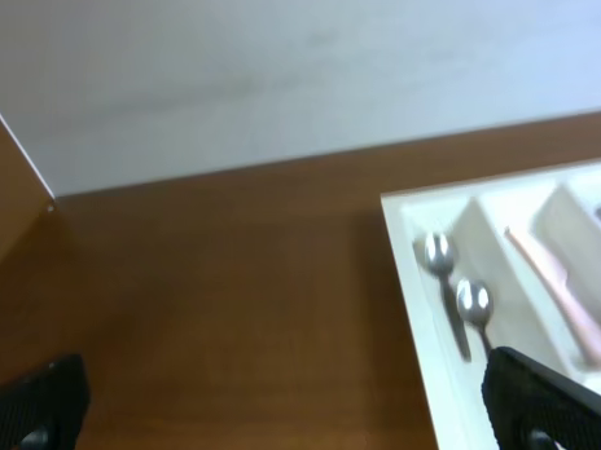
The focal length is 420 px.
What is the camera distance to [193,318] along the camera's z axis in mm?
445

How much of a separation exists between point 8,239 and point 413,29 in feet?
2.164

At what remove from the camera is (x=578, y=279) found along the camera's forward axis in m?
0.379

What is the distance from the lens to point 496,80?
563 millimetres

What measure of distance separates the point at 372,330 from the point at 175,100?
433 mm

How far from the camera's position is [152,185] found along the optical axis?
0.688m

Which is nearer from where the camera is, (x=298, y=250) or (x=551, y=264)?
(x=551, y=264)

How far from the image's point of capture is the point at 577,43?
52.9 cm

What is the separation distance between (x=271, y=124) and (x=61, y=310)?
1.227ft

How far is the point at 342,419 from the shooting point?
331 mm

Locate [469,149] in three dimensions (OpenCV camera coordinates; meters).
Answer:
(0.229, -0.103, 0.575)

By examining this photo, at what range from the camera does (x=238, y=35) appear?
546mm

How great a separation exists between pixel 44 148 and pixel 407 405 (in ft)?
2.181

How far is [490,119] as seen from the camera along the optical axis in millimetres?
598

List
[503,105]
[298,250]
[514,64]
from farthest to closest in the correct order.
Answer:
[503,105] → [514,64] → [298,250]

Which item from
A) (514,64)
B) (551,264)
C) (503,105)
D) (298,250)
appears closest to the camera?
(551,264)

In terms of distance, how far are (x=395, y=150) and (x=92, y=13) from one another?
45.1cm

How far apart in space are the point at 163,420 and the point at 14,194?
499mm

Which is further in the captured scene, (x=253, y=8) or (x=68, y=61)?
(x=68, y=61)

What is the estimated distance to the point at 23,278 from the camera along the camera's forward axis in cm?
56.4

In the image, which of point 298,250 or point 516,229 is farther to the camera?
point 298,250

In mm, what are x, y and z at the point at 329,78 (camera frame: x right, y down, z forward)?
(39, -200, 573)

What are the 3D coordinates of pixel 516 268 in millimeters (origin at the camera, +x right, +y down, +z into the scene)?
(176, 35, 347)
